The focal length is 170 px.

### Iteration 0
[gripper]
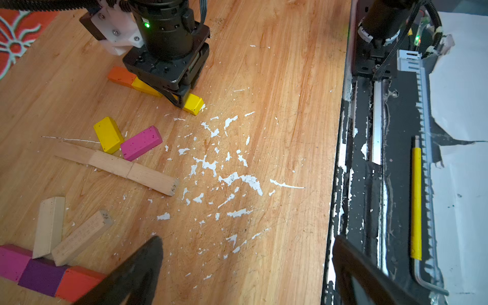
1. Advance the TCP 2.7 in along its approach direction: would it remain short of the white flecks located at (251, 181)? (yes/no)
yes
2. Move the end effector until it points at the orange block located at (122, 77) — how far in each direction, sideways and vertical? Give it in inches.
left by 9.6 in / up by 2.1 in

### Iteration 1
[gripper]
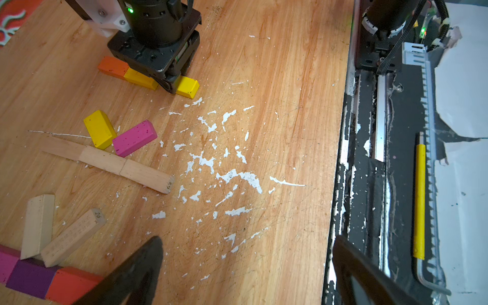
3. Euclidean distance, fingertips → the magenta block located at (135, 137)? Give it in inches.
~10.0 in
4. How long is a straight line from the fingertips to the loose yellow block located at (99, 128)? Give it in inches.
~12.2 in

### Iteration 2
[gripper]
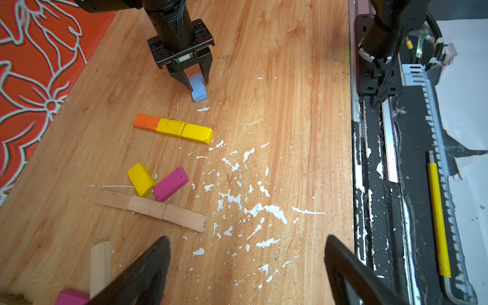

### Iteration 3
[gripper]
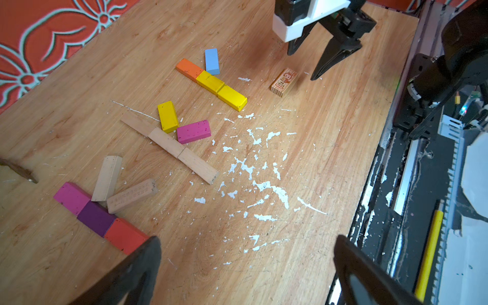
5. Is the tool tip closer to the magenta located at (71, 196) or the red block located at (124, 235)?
the red block
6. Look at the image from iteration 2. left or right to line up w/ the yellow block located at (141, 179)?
left
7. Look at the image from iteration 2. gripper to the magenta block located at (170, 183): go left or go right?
left
